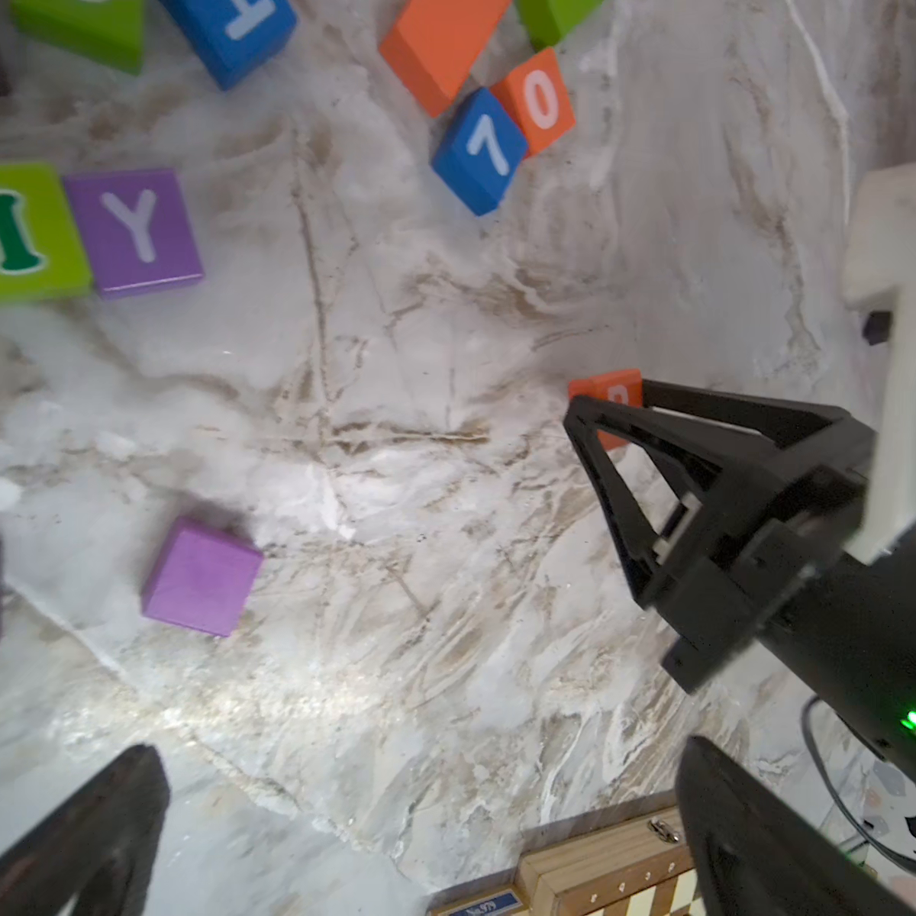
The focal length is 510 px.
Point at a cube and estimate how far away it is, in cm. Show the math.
Pixel: (483, 147)
Opposite edges: (447, 134), (515, 169)
Size in the image = sqrt((515 - 447)^2 + (169 - 134)^2) = 76 px
Actual size ≈ 3.1 cm
Distance = focal length * actual size / size in the image = 510 * 3.1 / 76 = 20.8 cm
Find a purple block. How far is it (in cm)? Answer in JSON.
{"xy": [132, 217], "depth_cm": 14.6}
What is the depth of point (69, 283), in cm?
13.8
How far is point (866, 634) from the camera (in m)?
0.138
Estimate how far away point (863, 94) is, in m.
0.366
